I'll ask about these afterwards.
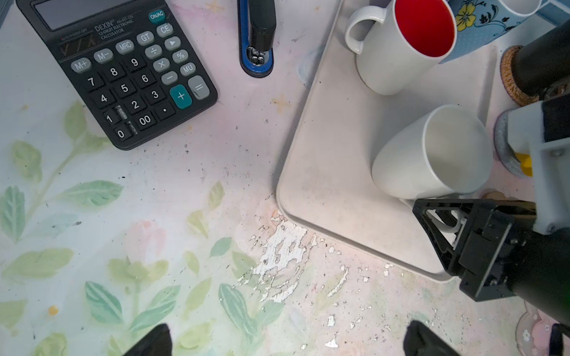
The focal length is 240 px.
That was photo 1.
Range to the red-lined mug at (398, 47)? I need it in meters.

0.269

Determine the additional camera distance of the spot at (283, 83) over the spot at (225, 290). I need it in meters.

0.058

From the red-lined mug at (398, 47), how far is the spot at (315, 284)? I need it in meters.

0.267

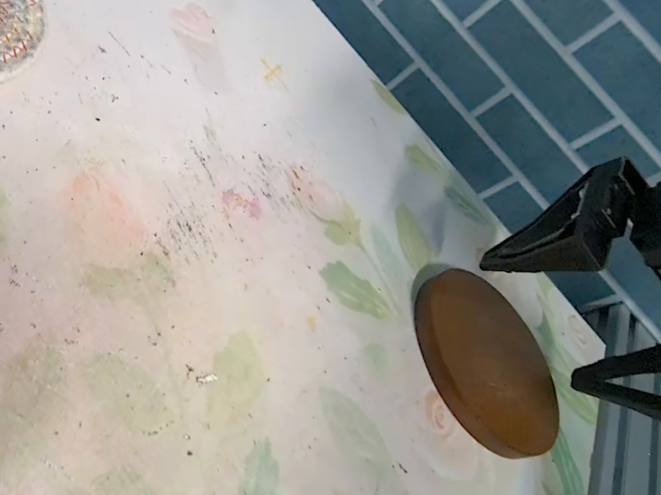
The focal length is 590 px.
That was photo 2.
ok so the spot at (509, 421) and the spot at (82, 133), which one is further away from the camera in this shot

spot at (509, 421)

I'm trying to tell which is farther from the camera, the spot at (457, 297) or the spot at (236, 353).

spot at (457, 297)

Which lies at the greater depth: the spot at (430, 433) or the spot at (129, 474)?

spot at (430, 433)

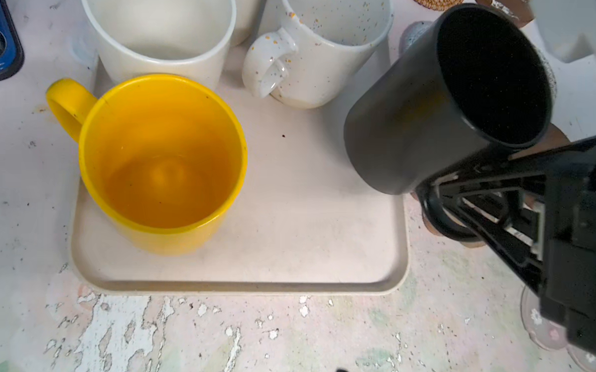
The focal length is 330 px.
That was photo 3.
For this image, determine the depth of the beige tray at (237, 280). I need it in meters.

0.259

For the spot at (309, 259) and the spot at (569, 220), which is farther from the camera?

spot at (309, 259)

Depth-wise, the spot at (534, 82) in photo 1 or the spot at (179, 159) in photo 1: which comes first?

spot at (179, 159) in photo 1

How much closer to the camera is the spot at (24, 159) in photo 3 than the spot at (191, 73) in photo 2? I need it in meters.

0.128

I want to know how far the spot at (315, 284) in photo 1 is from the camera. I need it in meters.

0.278

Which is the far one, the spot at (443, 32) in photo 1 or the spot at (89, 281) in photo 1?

spot at (443, 32) in photo 1

